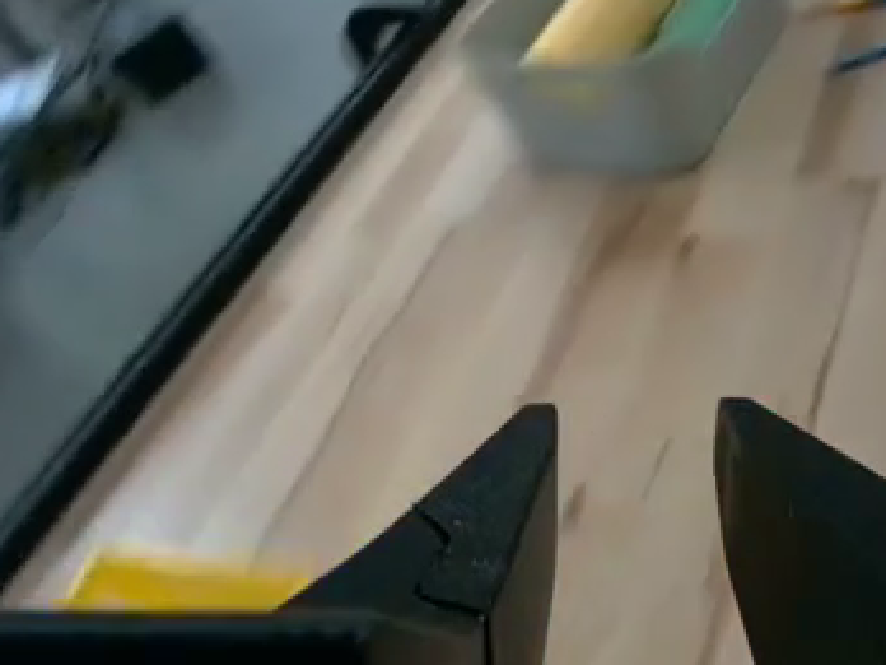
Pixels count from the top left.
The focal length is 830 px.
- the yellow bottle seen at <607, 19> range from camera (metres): 0.44
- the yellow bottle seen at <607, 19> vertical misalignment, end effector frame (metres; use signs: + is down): -0.04
